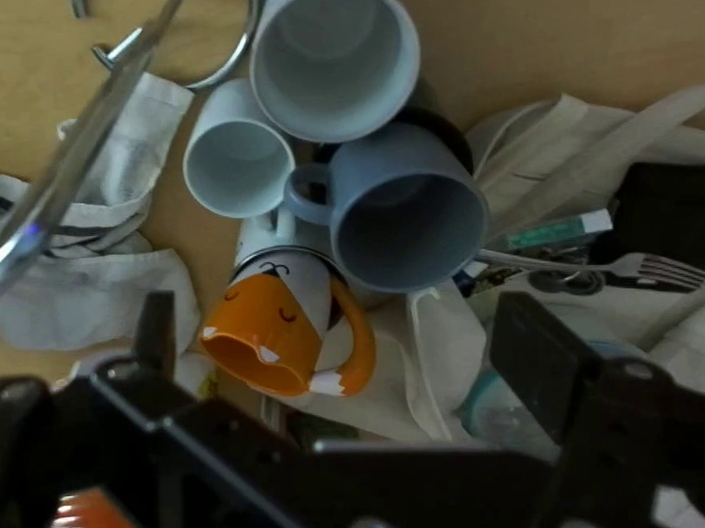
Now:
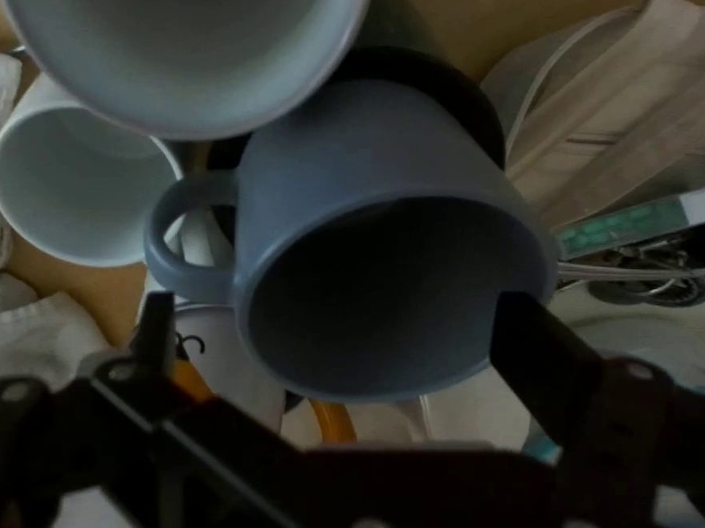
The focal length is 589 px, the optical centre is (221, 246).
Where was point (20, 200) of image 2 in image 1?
[196, 172]
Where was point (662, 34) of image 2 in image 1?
[568, 117]
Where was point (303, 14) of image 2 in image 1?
[376, 86]
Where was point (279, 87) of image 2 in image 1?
[364, 120]
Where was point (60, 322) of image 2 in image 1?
[171, 267]
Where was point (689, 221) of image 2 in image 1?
[585, 230]
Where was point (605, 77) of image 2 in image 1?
[536, 138]
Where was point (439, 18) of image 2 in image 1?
[443, 94]
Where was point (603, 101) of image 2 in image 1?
[535, 152]
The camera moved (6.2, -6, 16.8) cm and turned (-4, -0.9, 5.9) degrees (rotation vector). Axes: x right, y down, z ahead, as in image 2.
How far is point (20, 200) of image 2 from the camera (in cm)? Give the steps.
In image 1: (196, 172)
Lens distortion: small
With the camera's turn undone = (196, 172) rotated by (4, 0.9, -5.9) degrees = (195, 132)
Parallax in x = 195 - 20 = 175 px
Pixels from centre = 195 - 221 = -26 px
Depth = (focal length · move right - pixels from centre · move ahead) / parallax = (589 · 6.2 - (-26) · 16.8) / 175 = (3651.8 - (-436.8)) / 175 = 4088.6 / 175 = 23.4 cm
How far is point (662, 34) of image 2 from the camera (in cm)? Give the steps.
In image 1: (568, 117)
Lens distortion: small
With the camera's turn undone = (568, 117) rotated by (4, 0.9, -5.9) degrees = (570, 35)
Parallax in x = 570 - 662 = -92 px
Pixels from centre = 570 - 221 = 349 px
Depth = (focal length · move right - pixels from centre · move ahead) / parallax = (589 · 6.2 - 349 · 16.8) / (-92) = (3651.8 - 5863.2) / (-92) = -2211.4 / (-92) = 24.0 cm
